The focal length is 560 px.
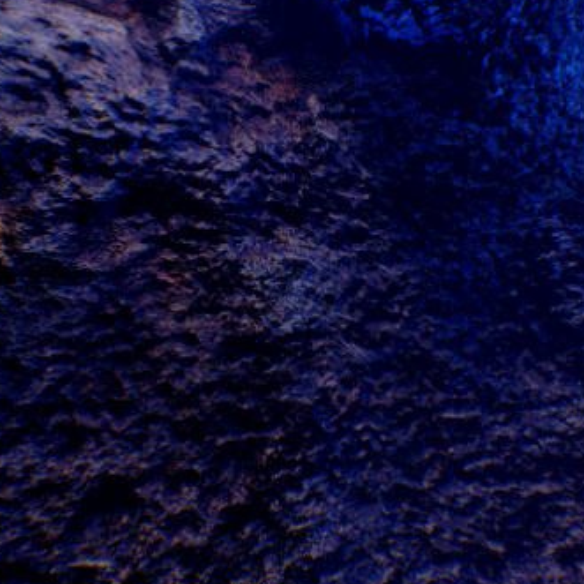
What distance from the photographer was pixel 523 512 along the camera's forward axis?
2.56 metres

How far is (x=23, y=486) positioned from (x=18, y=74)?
1.32 meters

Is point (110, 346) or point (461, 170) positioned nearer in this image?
point (110, 346)

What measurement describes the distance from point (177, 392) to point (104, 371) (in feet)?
0.88

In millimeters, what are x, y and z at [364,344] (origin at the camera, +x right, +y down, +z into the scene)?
(306, 210, 2446)

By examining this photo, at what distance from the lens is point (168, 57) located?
229cm

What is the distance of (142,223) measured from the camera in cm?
205

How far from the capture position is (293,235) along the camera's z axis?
7.66 feet

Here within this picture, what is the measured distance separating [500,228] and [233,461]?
1542 millimetres

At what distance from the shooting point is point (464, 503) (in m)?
2.55

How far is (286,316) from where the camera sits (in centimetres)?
227

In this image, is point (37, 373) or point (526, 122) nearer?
point (37, 373)

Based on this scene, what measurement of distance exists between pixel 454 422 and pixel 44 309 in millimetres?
1778

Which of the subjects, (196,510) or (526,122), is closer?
(196,510)

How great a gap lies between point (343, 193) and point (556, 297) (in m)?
1.14

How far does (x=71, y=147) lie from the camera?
192 centimetres

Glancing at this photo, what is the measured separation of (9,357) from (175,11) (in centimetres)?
161

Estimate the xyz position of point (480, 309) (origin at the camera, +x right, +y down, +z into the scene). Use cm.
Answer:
(86, 7, 262)

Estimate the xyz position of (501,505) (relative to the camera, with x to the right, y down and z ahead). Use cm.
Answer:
(90, 90, 257)

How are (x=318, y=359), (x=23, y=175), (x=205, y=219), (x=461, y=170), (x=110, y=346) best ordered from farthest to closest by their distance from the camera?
(x=461, y=170)
(x=318, y=359)
(x=205, y=219)
(x=110, y=346)
(x=23, y=175)

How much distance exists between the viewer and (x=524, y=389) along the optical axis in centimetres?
270

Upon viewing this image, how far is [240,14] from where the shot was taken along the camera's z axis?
2.56m

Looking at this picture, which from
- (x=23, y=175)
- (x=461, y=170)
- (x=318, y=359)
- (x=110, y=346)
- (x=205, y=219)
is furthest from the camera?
(x=461, y=170)
